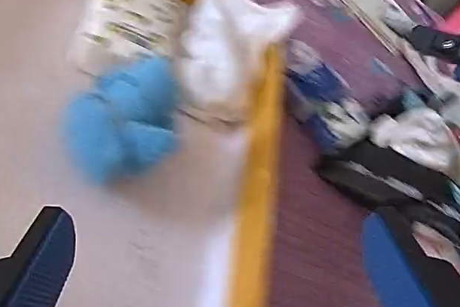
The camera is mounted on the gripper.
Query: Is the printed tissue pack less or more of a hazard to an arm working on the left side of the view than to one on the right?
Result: More
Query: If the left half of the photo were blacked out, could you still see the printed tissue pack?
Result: No
